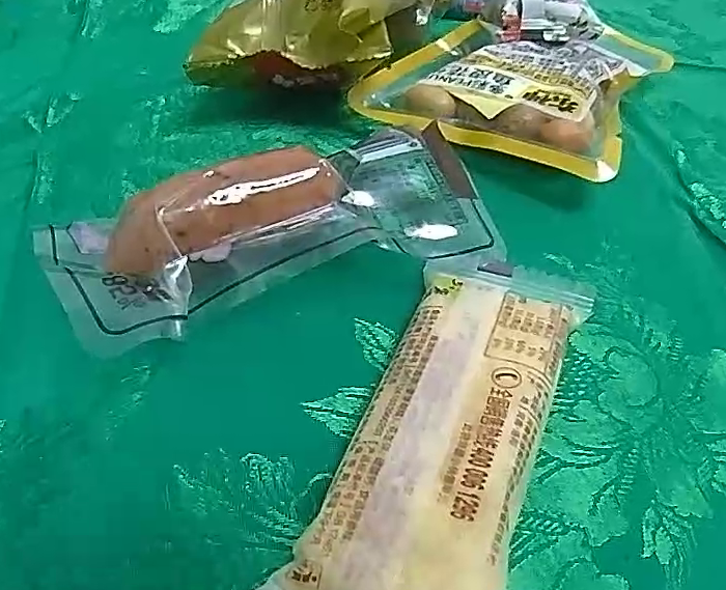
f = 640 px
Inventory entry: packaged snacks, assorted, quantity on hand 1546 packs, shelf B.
**Measure how far the gold bag @ x=328, y=18 and pixel x=258, y=531 are from each other. Use centimetres. Roughly is fine. Format: JSON**
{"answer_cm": 17}

**Estimate how far from the lens the pale yellow snack bar @ x=431, y=487 is. Use centimetres. Roughly is fine. Format: JSON**
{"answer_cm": 11}

**What distance is the gold bag @ x=328, y=18 from the camera at in centimetres? Roughly is fine. Format: JSON**
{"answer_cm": 21}

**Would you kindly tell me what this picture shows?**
It shows a clear plastic pack holding a brownish, sausage-like item, a pale yellow wrapped bar with printed text, a yellow-edged pouch and a gold bag, all on a green cloth with a leafy pattern.

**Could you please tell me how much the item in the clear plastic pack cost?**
Sorry, the photo can't show its price.

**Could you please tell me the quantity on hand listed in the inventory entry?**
The quantity on hand is 1546 packs.

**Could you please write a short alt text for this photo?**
Several packaged food items lie on a shiny green patterned cloth.

